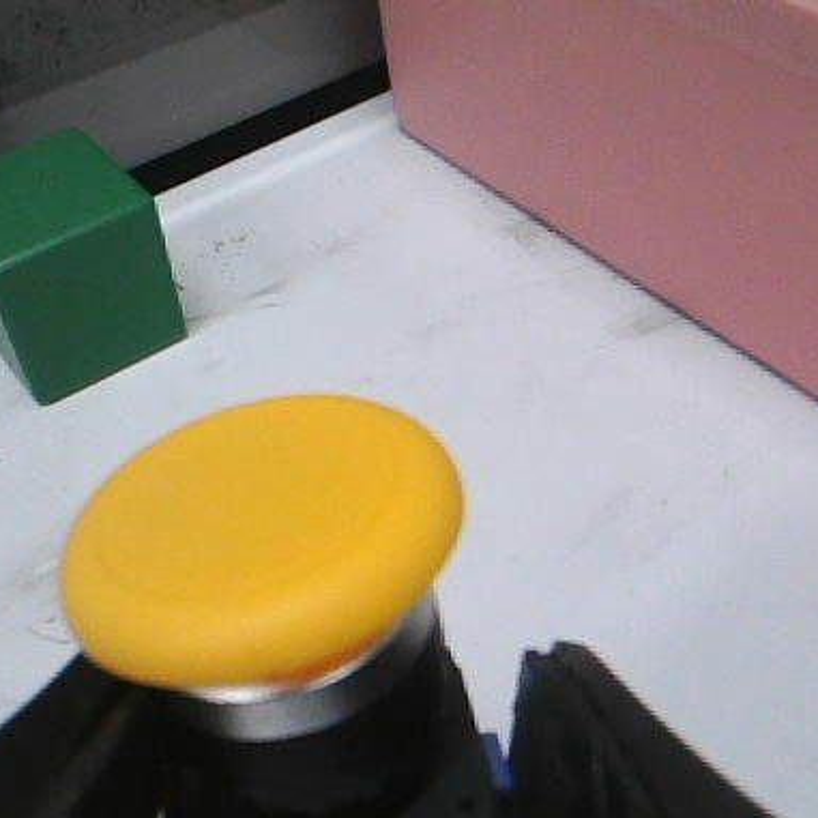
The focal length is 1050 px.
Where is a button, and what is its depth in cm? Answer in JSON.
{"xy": [260, 546], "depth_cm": 9.6}
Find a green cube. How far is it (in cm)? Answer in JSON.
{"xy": [50, 235], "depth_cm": 26.9}
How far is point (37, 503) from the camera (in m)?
0.27
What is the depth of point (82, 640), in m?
0.10
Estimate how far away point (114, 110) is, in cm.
33.4
